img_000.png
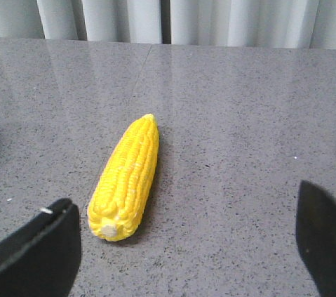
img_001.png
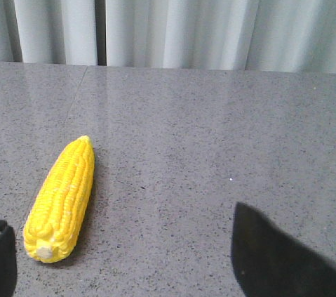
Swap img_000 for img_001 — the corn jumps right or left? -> Left
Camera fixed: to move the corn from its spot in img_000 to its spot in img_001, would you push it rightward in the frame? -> No
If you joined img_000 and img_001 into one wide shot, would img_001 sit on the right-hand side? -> Yes
